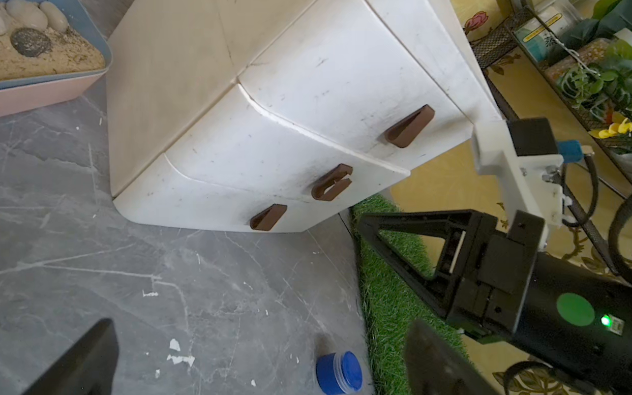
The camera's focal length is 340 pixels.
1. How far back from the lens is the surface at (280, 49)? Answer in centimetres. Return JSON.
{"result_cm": 16.1}
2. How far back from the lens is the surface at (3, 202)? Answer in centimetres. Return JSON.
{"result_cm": 19.0}
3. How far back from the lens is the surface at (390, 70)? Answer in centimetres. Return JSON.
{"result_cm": 18.9}
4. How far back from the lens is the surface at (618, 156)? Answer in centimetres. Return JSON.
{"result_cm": 60.7}
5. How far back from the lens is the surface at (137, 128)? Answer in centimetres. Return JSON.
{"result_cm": 23.5}
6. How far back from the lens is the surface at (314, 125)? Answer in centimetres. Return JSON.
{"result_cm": 21.7}
